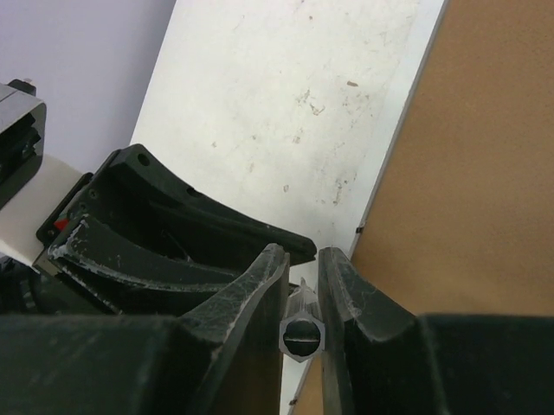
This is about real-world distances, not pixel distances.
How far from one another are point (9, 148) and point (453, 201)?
222 millimetres

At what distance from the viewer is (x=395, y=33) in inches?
11.36

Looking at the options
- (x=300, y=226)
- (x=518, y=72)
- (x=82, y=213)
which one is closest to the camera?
(x=82, y=213)

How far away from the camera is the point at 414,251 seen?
0.764 feet

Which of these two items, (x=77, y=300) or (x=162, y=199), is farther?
(x=162, y=199)

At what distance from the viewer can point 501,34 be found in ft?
0.693

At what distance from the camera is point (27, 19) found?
1.710 ft

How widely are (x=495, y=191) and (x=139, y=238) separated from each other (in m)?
0.200

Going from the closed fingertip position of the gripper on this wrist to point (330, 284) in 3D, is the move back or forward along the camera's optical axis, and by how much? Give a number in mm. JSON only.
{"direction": "back", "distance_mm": 50}

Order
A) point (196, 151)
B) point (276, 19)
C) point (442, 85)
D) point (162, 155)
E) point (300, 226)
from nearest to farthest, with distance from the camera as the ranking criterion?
1. point (442, 85)
2. point (300, 226)
3. point (276, 19)
4. point (196, 151)
5. point (162, 155)

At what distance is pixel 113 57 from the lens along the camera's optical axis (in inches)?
23.51

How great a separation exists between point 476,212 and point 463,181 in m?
0.020

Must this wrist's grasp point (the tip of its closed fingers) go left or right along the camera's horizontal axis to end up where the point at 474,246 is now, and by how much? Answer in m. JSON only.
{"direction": "right", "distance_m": 0.104}

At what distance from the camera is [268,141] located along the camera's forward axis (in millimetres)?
379

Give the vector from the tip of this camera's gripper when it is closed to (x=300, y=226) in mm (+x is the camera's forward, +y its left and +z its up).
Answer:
(183, -11, 2)

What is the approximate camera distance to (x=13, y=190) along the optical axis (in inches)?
6.87

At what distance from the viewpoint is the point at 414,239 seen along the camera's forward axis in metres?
0.234

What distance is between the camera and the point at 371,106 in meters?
0.296

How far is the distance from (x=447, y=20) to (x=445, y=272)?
0.541ft

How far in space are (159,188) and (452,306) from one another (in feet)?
0.588

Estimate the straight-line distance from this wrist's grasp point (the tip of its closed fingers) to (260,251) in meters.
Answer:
0.079

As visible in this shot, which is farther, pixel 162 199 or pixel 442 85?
pixel 442 85

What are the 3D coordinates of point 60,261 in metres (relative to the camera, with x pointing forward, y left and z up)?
(0.168, 0.092, -0.023)

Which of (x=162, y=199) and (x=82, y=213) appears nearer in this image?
(x=82, y=213)

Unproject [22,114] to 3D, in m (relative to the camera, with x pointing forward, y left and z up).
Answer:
(0.154, 0.099, 0.036)

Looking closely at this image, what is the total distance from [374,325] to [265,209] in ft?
0.981

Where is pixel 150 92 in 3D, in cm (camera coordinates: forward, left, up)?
(59.3, 19.3, 17.6)
